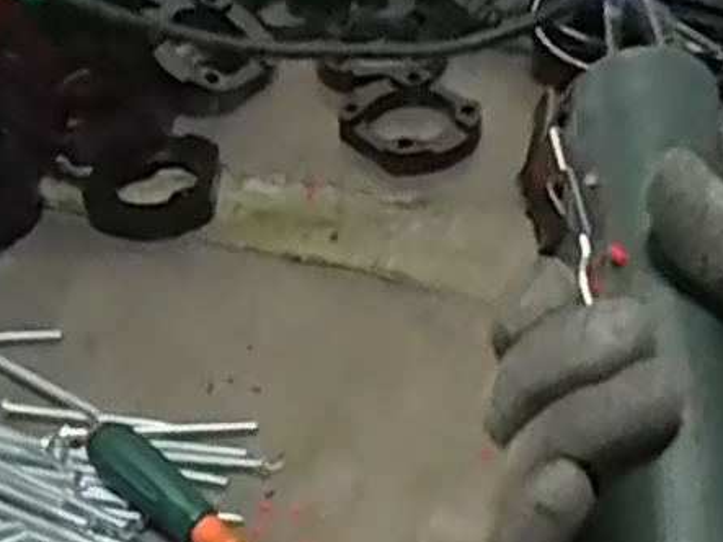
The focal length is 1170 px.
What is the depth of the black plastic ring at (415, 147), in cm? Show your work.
Opposite edges: (337, 121), (482, 131)
Actual size ≈ 6.1 cm
Size in pixels = √((482 - 337)² + (131 - 121)²) = 145 px
Depth = focal length · actual size / size in pixels = 1170 · 6.1 / 145 = 49.2 cm
